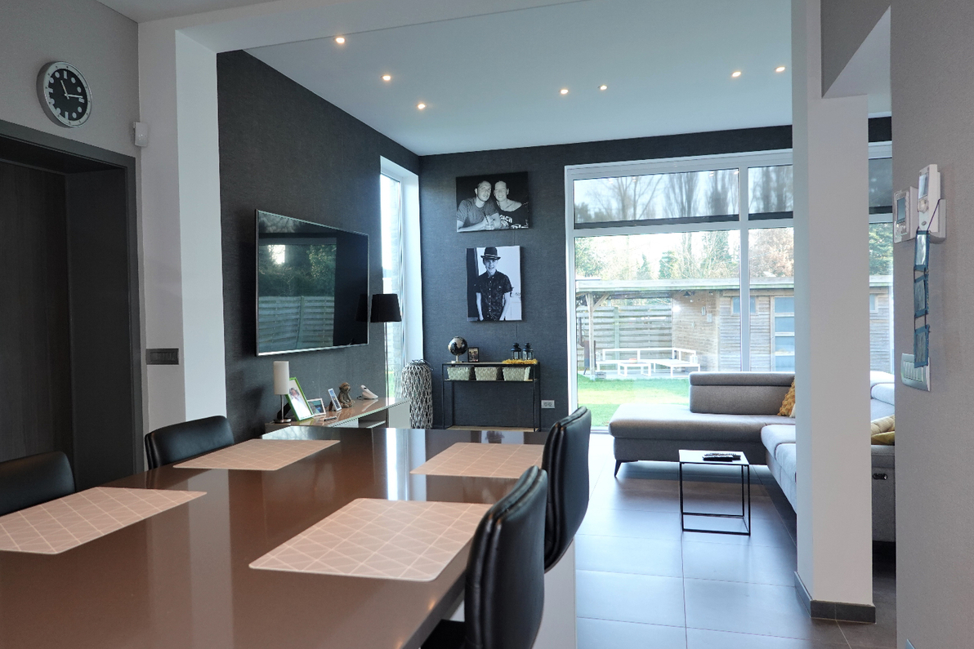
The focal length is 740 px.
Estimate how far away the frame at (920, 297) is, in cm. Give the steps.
Edges: (920, 271), (921, 316)
Real span ≈ 10.9 cm
Span in the image = √((921 − 920)² + (316 − 271)²) = 45 px
Depth = focal length × real span / span in the image = 740 × 10.9 / 45 = 179.2 cm
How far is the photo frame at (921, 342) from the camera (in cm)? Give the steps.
Edges: (921, 324), (921, 367)
Real span ≈ 10.6 cm
Span in the image = 367 − 324 = 43 px
Depth = focal length × real span / span in the image = 740 × 10.6 / 43 = 182.4 cm
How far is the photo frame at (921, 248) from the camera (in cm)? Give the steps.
Edges: (923, 230), (920, 270)
Real span ≈ 10.1 cm
Span in the image = √((923 − 920)² + (270 − 230)²) = 40 px
Depth = focal length × real span / span in the image = 740 × 10.1 / 40 = 186.8 cm
